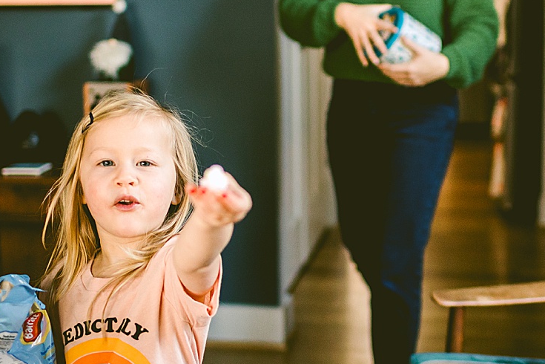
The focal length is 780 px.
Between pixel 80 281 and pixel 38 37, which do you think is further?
pixel 38 37

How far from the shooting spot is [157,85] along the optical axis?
8.56 ft

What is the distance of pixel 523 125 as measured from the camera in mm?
4093

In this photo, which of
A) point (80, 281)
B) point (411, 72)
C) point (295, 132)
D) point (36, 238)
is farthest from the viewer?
point (295, 132)

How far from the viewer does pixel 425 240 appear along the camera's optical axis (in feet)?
6.25

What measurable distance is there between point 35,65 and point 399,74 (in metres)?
1.46

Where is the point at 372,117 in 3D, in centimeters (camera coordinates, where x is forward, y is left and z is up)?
(185, -24, 15)

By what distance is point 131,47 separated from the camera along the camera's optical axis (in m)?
2.53

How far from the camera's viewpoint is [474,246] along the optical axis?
3.77 metres

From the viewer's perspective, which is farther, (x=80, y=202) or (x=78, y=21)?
(x=78, y=21)

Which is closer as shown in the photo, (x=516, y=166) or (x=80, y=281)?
(x=80, y=281)

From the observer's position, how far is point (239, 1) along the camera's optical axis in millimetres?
2509

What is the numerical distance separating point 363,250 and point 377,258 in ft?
0.14

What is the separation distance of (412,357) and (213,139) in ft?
4.03

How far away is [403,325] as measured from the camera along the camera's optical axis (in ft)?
6.24

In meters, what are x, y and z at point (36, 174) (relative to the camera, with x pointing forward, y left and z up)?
(2.30, 0.67, 0.02)

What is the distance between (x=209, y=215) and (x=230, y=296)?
191 cm

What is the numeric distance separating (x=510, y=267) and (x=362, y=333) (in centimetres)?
100

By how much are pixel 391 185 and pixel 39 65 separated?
1405 mm

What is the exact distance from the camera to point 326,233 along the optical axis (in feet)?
13.5

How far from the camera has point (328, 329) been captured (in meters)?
2.80

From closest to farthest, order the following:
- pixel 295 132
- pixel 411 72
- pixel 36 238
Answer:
pixel 411 72
pixel 36 238
pixel 295 132

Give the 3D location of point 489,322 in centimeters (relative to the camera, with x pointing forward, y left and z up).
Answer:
(278, -78, -50)
